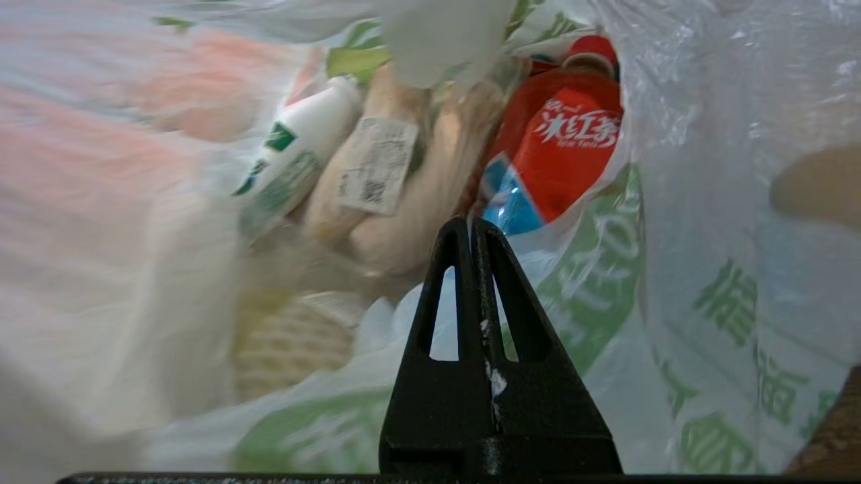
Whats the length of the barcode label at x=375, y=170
I make the barcode label at x=375, y=170 about 2.4 inches.

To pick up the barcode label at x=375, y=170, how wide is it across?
Around 1.4 inches across.

